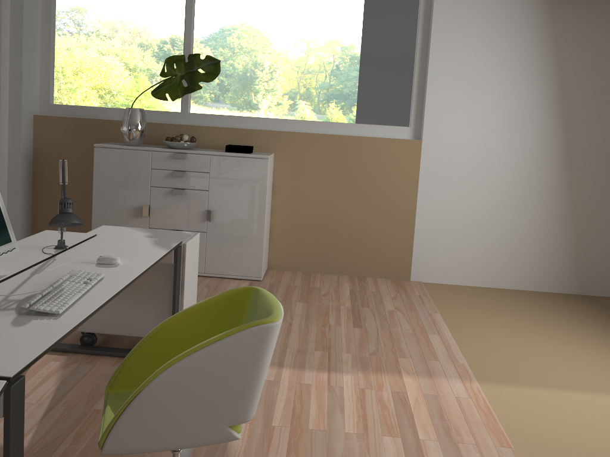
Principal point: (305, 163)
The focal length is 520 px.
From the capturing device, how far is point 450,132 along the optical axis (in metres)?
4.72

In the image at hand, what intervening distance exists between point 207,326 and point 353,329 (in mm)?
1956

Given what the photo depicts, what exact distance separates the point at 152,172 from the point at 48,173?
1.20m

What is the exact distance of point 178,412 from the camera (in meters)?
1.56

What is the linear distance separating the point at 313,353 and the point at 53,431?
4.86 ft

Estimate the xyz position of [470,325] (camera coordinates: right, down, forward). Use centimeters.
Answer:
(122, 119, 386)

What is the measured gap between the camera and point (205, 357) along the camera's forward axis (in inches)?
61.6

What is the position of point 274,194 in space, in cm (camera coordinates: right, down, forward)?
(-28, 29, 485)

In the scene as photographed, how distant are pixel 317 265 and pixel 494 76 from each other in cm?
234

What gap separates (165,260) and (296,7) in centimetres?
281

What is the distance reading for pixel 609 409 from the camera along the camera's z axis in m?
2.79

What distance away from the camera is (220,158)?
176 inches

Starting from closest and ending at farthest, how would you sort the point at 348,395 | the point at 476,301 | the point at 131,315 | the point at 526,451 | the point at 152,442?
the point at 152,442, the point at 526,451, the point at 348,395, the point at 131,315, the point at 476,301

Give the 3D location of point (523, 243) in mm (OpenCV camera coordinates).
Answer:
(1991, 728, 4769)

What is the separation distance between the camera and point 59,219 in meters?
2.24

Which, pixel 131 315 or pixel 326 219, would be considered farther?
pixel 326 219

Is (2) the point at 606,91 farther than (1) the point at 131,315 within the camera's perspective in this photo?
Yes

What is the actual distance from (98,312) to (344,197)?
7.95 ft

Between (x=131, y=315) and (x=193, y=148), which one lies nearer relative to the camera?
(x=131, y=315)

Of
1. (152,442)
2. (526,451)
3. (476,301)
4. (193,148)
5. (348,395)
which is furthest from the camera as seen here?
(193,148)

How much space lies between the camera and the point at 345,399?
2.71 m

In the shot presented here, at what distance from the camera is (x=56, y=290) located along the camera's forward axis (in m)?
2.00

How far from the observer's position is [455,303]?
433 centimetres
